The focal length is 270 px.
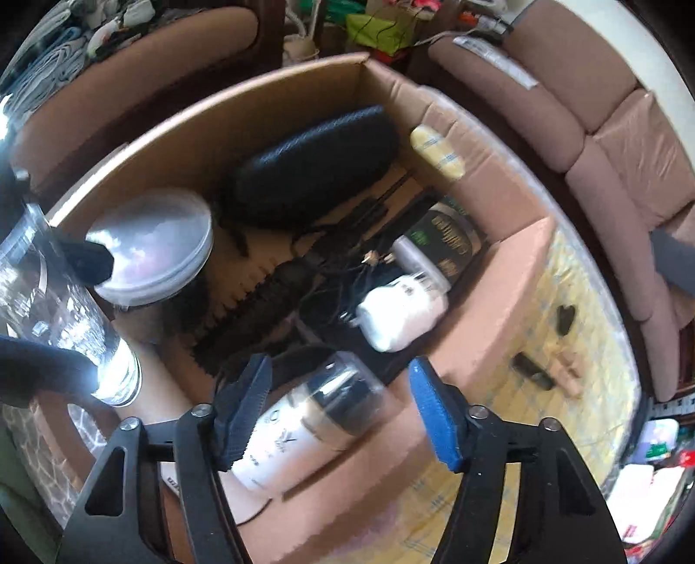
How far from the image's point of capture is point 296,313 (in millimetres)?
167

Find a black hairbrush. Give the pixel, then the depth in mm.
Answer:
(260,299), 178 mm

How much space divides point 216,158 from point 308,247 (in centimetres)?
10.0

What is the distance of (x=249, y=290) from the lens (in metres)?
0.183

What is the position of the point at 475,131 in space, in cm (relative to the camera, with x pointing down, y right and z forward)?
(-12.6, 10.8, 16.8)

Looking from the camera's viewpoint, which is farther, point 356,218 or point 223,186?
point 356,218

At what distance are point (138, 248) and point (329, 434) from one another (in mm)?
143

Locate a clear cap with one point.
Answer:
(349, 394)

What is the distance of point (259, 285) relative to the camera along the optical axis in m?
0.182

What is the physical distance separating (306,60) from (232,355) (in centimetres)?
102.0

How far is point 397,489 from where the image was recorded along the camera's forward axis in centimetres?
8.7

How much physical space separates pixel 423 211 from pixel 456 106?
11.41 inches

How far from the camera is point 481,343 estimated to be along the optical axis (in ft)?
0.393

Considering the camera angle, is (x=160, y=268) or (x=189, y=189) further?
(x=189, y=189)

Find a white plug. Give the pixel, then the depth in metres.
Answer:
[399, 312], 0.151 metres

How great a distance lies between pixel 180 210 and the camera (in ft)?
0.427

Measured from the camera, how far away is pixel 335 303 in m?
0.169

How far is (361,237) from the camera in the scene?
202mm

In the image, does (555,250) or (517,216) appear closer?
(517,216)

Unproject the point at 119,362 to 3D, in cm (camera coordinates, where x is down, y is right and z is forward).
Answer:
(4.8, -14.4, 12.4)
